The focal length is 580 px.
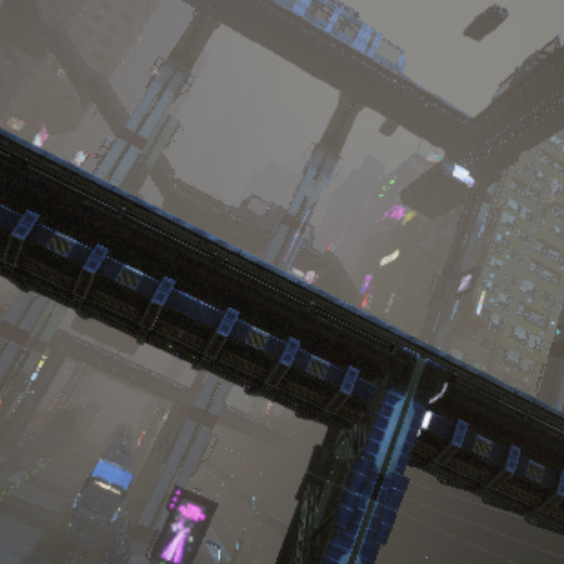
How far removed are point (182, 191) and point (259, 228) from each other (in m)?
8.95

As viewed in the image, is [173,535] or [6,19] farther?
[6,19]

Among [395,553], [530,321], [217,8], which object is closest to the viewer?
[395,553]

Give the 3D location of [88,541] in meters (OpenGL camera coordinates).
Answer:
(-11.85, -15.96, -38.32)

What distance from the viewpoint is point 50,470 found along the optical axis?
2565 inches

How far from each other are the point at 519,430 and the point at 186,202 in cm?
5465

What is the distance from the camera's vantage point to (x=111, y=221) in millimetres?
10940

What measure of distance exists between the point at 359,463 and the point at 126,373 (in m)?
55.4

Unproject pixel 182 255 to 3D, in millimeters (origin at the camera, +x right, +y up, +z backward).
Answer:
(-1821, 537, -11134)

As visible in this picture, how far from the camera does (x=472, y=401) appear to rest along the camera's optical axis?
1199 centimetres

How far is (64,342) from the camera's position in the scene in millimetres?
65137

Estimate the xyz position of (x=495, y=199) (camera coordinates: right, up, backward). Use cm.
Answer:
(2702, 1054, -7070)

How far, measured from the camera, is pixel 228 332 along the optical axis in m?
11.2

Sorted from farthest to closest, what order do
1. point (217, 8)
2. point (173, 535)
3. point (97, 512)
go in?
point (217, 8) → point (97, 512) → point (173, 535)

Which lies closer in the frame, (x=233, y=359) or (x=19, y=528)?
(x=233, y=359)

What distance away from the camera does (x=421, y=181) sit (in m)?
63.5

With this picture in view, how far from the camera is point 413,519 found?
34.4 m

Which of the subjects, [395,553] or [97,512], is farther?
[97,512]

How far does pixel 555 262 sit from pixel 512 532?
173ft

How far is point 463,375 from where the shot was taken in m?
12.4

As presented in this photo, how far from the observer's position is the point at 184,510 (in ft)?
96.2

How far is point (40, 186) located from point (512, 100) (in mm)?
43791

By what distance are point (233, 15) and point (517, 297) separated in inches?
1784
